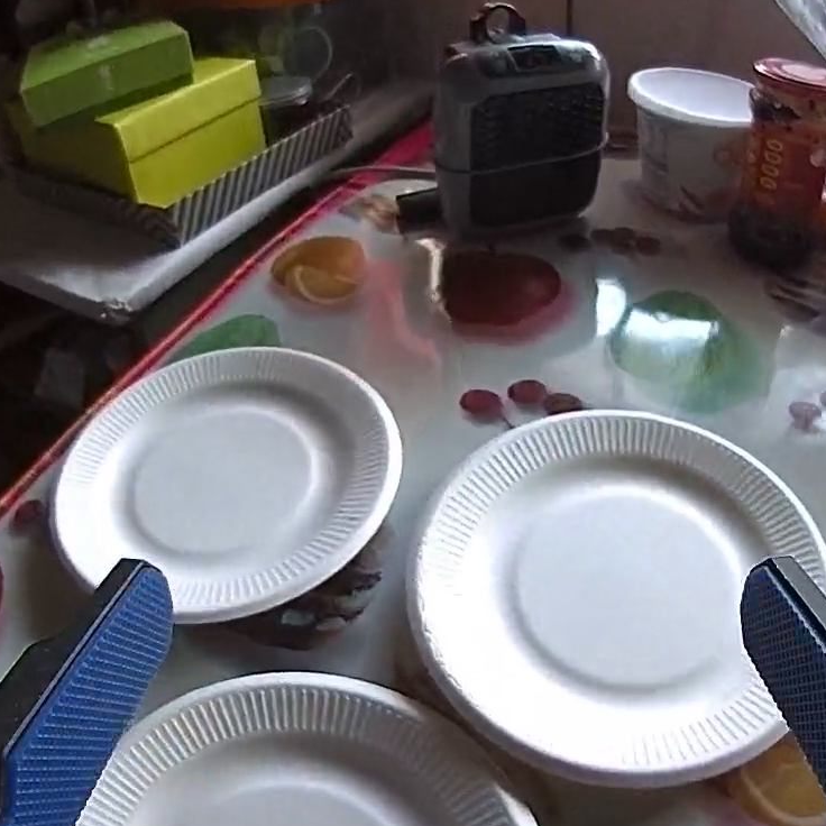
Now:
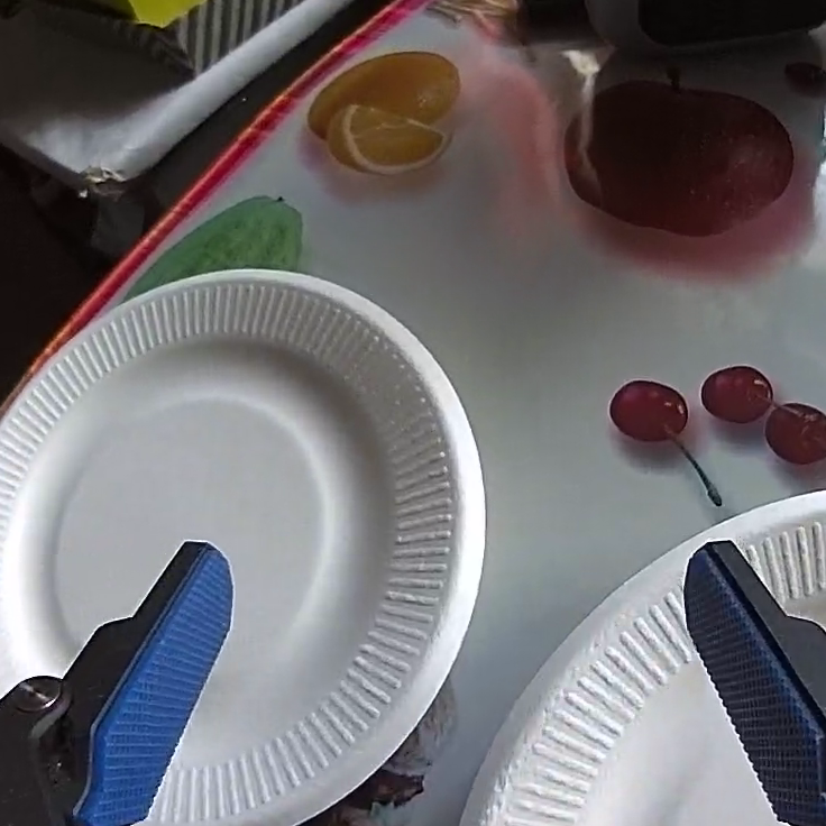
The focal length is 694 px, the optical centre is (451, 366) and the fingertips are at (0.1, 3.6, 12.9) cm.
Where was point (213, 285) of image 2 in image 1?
[231, 354]
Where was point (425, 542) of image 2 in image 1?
[372, 465]
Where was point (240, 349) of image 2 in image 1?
[251, 386]
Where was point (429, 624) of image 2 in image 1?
[372, 501]
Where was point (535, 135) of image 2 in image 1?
[410, 281]
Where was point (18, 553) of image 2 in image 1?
[109, 498]
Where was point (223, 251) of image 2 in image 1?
[228, 342]
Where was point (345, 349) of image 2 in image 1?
[318, 382]
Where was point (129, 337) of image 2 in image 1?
[175, 383]
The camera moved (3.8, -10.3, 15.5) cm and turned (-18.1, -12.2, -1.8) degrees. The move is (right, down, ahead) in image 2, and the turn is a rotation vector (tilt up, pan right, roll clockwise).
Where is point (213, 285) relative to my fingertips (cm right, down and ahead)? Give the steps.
In image 1: (231, 354)
Lens distortion: small
Corrected for the turn = (231, 354) rotated by (18.1, 12.2, 1.8) degrees = (383, 126)
Shift in x = 383 - 213 = 170 px
Pixels from centre = 383 - 451 = -68 px
Depth = (focal length * move right - pixels from centre * move ahead) / shift = (694 * 3.8 - (-68) * 15.5) / 170 = (2637.2 - (-1054)) / 170 = 3691.2 / 170 = 21.7 cm
Right of the camera: about -7.8 cm
Down from the camera: about -2.6 cm
Offset = (right, down, depth) - fingertips = (-7.8, -2.6, 21.7) - (0.1, 3.6, 12.9) = (-7.9, -6.2, 8.8) cm
Would the fingertips close on that exact spot? no
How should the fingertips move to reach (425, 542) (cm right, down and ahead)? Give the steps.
In image 1: (372, 465)
Lens distortion: small
Corrected for the turn = (372, 465) rotated by (18.1, 12.2, 1.8) degrees = (522, 243)
Shift in y = 243 - 542 = -299 px
Pixels from centre = 243 - 366 = -123 px
Depth = (focal length * move down - pixels from centre * move ahead) / shift = (694 * (-10.3) - (-123) * 15.5) / (-299) = (-7148.2 - (-1906.5)) / (-299) = -5241.7 / (-299) = 17.5 cm
Right of the camera = (x - centre x) * depth / focal length = (425 - 451) * 17.5 / 694 = -0.7 cm
Down from the camera = (y - centre y) * depth / focal length = (542 - 366) * 17.5 / 694 = 4.4 cm
Offset = (right, down, depth) - fingertips = (-0.7, 4.4, 17.5) - (0.1, 3.6, 12.9) = (-0.8, 0.8, 4.6) cm
Would the fingertips close on that exact spot? no
